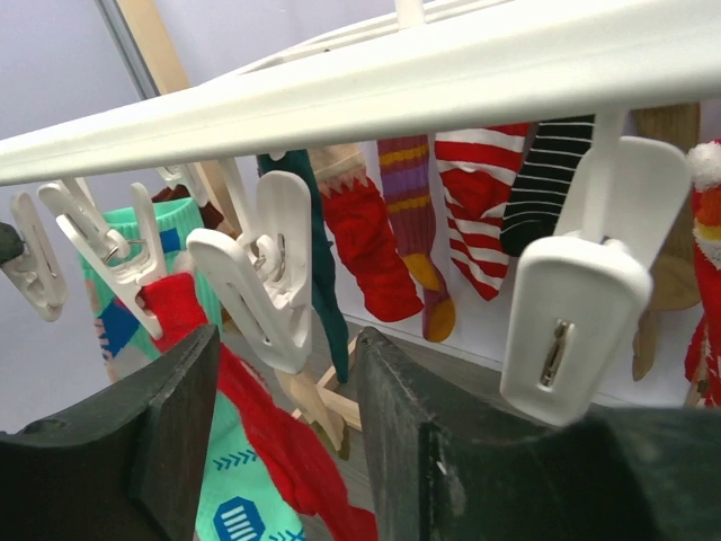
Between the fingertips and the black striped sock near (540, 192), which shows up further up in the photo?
The black striped sock near (540, 192) is further up in the photo.
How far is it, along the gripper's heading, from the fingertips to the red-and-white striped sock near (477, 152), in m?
0.274 metres along the approach axis.
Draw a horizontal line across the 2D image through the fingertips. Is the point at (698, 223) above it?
Yes.
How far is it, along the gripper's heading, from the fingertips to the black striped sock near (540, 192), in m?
0.231 metres along the approach axis.
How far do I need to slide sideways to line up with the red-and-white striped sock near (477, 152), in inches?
It's 6.5 inches to the right.
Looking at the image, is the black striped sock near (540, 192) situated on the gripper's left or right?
Pretty sure it's right.
